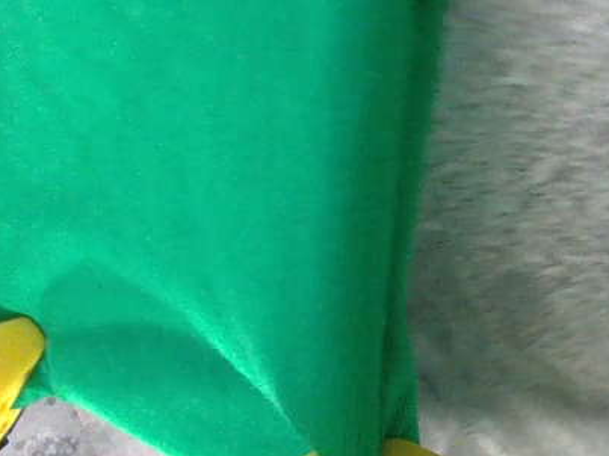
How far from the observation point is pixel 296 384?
0.112 metres

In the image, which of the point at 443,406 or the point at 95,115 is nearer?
the point at 443,406

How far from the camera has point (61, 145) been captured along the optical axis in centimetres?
18.7

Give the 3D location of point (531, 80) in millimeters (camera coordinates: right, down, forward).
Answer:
(30, -20, 77)

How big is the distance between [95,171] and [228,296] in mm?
66

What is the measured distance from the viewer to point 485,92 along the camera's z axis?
8.3 cm

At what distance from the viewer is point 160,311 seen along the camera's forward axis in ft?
0.562

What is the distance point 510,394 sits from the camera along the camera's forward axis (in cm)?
10.0

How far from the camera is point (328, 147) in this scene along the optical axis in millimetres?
100

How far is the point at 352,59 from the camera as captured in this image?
0.303ft

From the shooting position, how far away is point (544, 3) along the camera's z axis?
0.235 feet

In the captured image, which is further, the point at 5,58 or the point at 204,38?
the point at 5,58

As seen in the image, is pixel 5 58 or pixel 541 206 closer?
pixel 541 206

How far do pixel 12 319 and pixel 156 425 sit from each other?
9.0 centimetres

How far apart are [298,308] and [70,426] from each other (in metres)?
0.685

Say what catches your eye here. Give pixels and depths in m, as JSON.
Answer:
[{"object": "cloth", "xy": [177, 162], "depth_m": 0.141}]

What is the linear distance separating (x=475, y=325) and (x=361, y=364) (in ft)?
0.070

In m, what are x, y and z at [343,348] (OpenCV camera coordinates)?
(0.007, 0.021, 0.104)
